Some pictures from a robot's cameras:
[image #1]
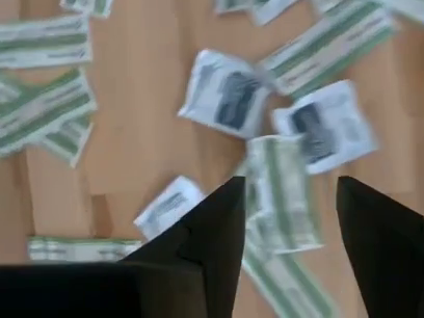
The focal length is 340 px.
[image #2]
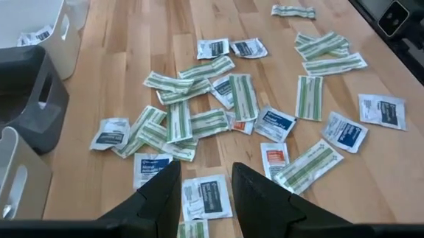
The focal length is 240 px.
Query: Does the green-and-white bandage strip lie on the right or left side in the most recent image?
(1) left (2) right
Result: (2)
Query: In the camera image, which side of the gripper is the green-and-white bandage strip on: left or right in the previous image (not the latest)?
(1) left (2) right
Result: (2)
